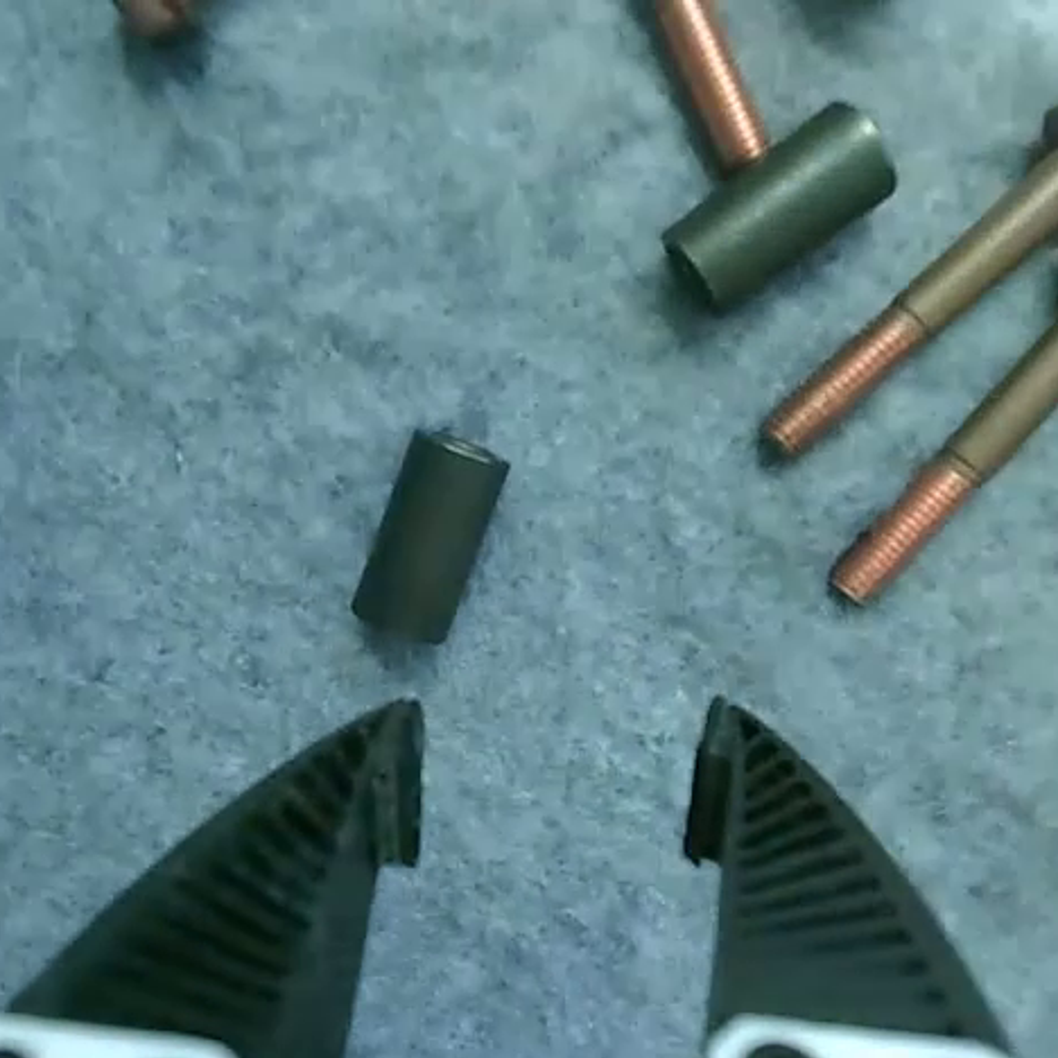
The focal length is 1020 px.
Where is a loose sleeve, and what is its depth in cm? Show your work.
Position in the image: (432, 536)
Opposite edges: (393, 636), (465, 441)
Size in pixels = sqrt((465 - 393)^2 + (636 - 441)^2) = 208 px
Actual size ≈ 3.6 cm
Distance from the camera = focal length * actual size / size in pixels = 1020 * 3.6 / 208 = 17.7 cm
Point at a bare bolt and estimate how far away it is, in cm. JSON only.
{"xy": [943, 292], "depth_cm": 16.5}
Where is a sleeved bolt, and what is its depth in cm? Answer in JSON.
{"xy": [781, 204], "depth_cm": 16.0}
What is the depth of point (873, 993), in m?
0.081
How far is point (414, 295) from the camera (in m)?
0.179
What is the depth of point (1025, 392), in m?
0.166
